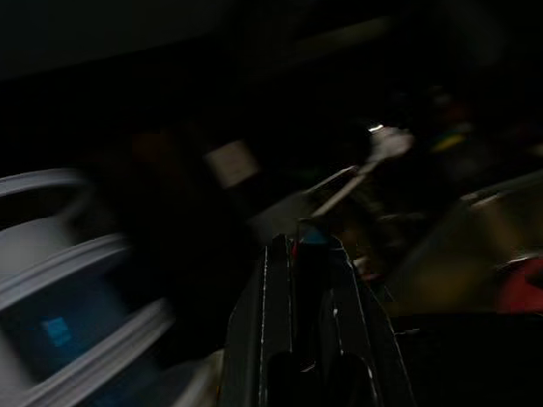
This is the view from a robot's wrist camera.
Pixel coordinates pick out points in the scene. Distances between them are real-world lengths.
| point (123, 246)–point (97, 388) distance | 6.8 inches |
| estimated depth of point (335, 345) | 2.7 inches |
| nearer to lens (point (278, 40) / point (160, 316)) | point (160, 316) |
